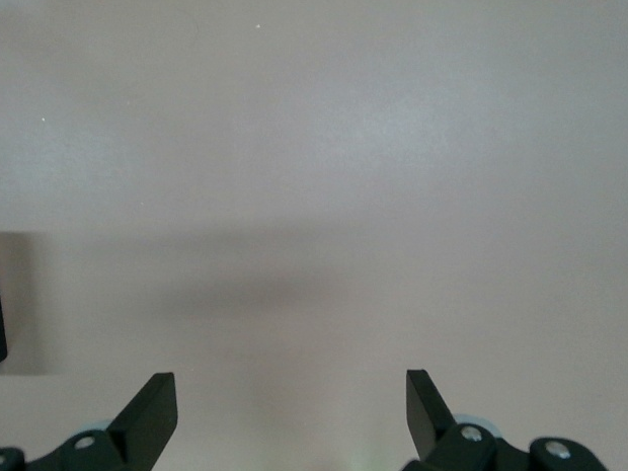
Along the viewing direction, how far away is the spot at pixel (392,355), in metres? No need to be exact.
Estimated at 0.65 m.
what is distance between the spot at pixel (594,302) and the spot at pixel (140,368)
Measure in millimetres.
Around 764 mm.
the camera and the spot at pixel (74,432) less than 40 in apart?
yes
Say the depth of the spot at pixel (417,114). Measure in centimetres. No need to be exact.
The camera is 58 cm from the spot at pixel (417,114).
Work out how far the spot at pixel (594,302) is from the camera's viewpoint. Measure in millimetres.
About 618 mm.
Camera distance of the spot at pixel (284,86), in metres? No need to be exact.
Roughly 0.59 m from the viewpoint.
